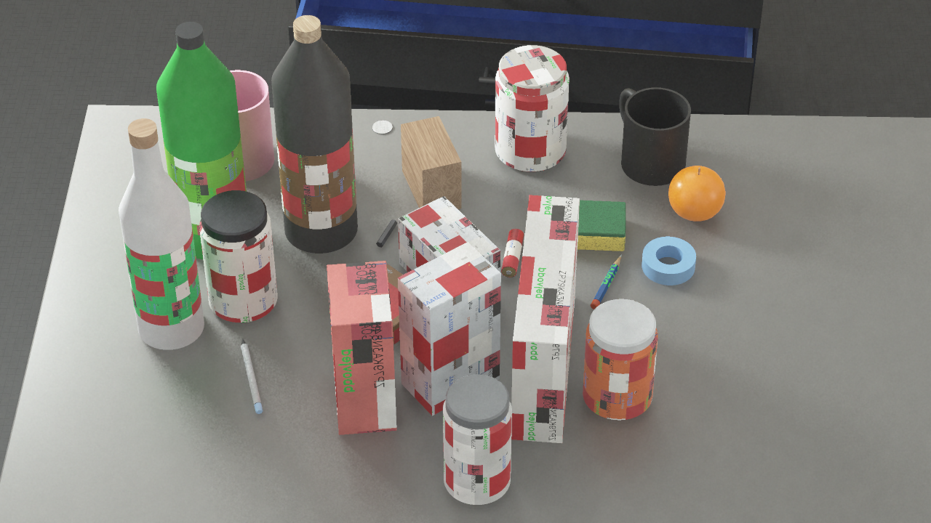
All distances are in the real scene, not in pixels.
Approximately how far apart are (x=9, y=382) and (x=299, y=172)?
0.99 meters

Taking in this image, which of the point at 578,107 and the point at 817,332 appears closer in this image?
the point at 817,332

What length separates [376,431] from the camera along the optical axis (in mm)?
2300

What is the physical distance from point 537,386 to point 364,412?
0.19 metres

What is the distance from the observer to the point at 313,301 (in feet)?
8.02

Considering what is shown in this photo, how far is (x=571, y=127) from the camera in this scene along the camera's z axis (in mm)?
2661

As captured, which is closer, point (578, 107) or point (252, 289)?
point (252, 289)

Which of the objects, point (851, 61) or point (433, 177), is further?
point (851, 61)

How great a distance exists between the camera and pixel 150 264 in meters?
2.29

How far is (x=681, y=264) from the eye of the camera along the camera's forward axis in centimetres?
245.9

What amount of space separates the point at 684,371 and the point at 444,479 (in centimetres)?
31.7

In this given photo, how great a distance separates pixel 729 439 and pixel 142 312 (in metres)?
0.67

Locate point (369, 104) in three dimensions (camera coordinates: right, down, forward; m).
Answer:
(-0.166, -0.273, 3.658)

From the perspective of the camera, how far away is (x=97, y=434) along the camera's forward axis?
90.62 inches

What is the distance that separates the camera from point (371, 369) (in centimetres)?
223.0

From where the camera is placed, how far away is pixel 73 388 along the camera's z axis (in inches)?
92.46

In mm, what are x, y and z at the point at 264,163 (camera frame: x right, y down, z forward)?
(-247, -121, 2588)
